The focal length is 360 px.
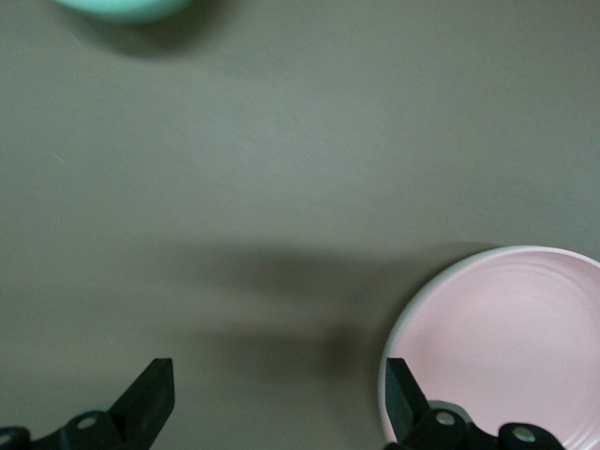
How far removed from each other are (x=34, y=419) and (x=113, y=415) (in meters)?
0.228

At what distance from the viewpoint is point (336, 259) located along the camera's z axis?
26.6 cm

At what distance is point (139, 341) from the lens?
0.877ft

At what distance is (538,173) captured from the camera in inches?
10.42

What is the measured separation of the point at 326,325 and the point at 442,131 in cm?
16.5

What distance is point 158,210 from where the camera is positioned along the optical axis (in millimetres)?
259

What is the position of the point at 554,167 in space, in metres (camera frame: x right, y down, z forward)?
(0.185, -0.045, 0.265)

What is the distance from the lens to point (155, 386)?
133 mm

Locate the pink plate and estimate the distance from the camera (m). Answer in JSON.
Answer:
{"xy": [507, 337], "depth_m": 0.270}

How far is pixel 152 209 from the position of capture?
25.9 centimetres

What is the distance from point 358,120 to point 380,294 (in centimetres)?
12.8

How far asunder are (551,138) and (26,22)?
376mm

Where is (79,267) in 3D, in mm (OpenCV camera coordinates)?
(-162, 28, 261)

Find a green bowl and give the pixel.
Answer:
(122,8)

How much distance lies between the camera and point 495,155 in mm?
262

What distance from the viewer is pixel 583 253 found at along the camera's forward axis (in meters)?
0.271
